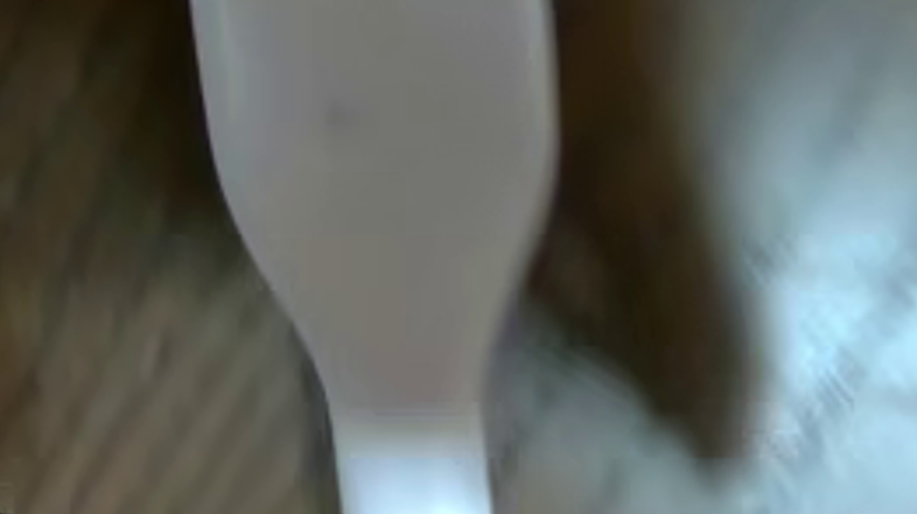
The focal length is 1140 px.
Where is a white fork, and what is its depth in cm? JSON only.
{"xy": [372, 29], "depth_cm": 8.3}
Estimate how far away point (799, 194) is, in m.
0.093
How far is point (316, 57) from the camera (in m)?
0.083
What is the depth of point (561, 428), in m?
0.103
